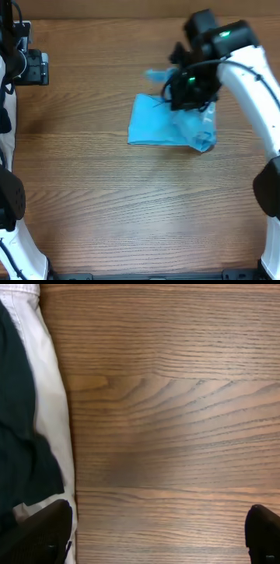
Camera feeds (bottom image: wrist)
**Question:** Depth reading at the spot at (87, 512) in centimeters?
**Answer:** Approx. 29.3 centimetres.

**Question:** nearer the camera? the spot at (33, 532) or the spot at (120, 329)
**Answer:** The spot at (33, 532).

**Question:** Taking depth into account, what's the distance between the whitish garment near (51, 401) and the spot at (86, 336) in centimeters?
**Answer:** Approx. 7.6 centimetres.

